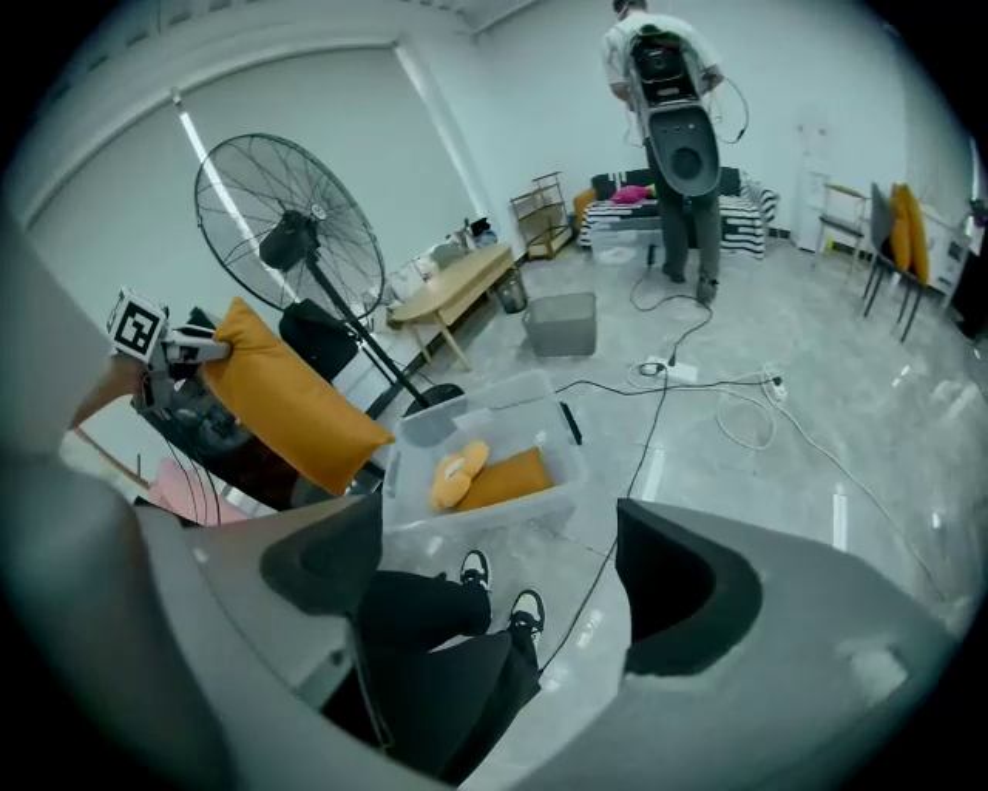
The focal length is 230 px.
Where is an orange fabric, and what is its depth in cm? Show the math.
Position in the image: (522, 476)
Edge pixels: (462, 499), (544, 467)
Apparent span = √((544 − 462)² + (499 − 467)²) = 88 px
Real span ≈ 29.5 cm
Distance = focal length × real span ÷ apparent span = 230 × 29.5 ÷ 88 = 77.1 cm
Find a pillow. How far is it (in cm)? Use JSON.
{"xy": [294, 410], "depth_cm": 29.7}
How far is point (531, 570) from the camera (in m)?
0.600
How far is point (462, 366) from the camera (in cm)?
146.3
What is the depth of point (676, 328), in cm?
99.8
